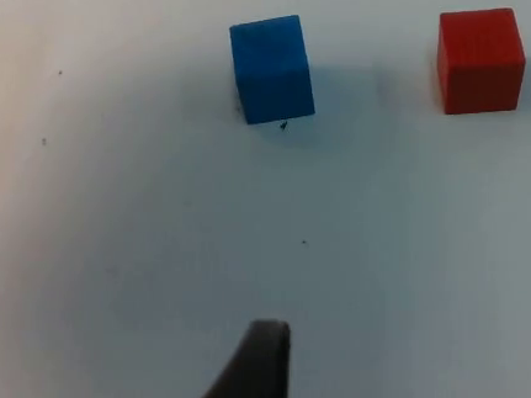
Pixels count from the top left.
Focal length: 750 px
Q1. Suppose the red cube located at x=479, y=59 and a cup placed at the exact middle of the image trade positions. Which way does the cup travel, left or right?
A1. Right

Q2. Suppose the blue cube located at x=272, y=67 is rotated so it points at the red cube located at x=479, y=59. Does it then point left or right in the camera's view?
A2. Right

